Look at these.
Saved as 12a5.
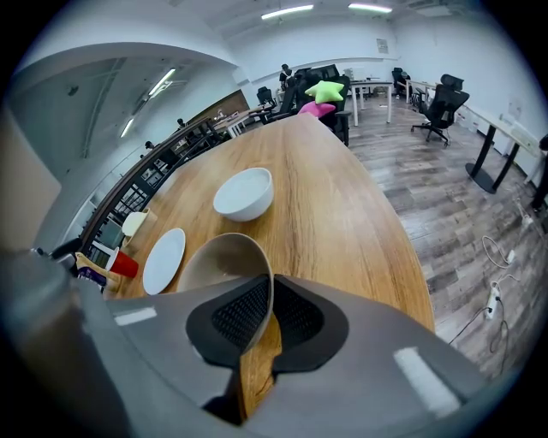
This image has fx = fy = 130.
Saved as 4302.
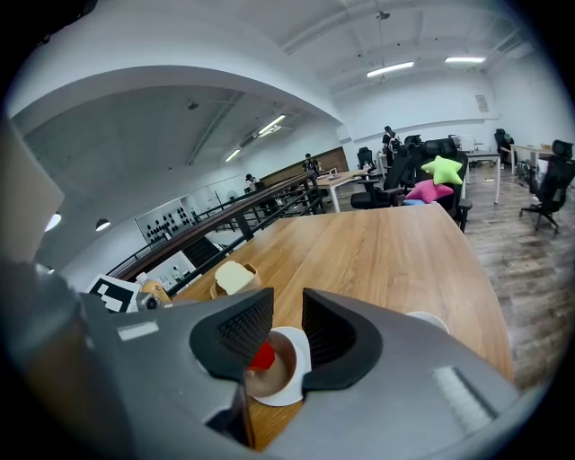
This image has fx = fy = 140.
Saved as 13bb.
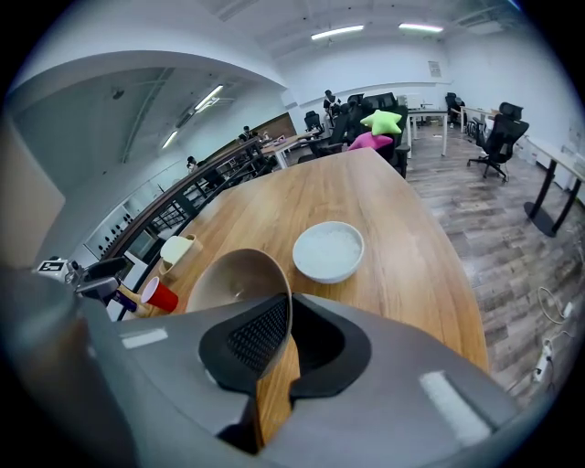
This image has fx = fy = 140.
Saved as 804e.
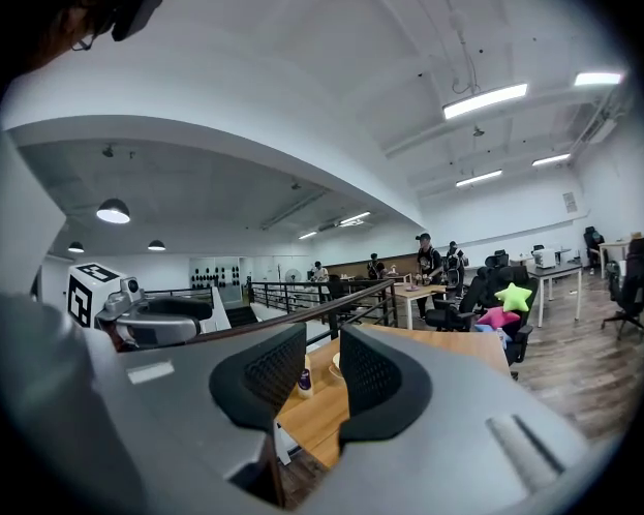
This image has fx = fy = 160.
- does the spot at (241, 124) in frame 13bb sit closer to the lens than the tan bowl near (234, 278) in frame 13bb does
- no
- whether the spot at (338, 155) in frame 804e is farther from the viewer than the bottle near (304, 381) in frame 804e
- yes
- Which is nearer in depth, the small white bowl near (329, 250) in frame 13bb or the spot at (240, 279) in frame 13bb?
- Looks like the spot at (240, 279) in frame 13bb.
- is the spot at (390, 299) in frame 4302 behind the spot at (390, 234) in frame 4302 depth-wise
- no
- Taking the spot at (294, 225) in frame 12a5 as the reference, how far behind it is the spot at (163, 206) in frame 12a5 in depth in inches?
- 10.0 inches farther.
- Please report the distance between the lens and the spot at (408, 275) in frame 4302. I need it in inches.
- Approximately 10.0 inches.
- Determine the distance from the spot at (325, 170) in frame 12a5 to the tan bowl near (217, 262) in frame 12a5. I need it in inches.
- roughly 9.0 inches
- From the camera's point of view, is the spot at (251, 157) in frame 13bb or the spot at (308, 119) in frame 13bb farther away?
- The spot at (308, 119) in frame 13bb sits farther back.
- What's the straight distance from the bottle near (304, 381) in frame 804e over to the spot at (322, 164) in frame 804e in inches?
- Just about 61.5 inches.
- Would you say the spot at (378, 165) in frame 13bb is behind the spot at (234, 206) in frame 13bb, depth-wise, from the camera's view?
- no
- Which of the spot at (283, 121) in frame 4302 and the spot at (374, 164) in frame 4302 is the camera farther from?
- The spot at (283, 121) in frame 4302 is the farther one.
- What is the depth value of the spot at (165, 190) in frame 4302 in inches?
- The spot at (165, 190) in frame 4302 sits about 176.5 inches away.
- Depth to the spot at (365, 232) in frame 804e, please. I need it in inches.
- The spot at (365, 232) in frame 804e sits about 255.2 inches away.
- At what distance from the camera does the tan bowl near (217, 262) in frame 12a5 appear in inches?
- It's 5.5 inches away.
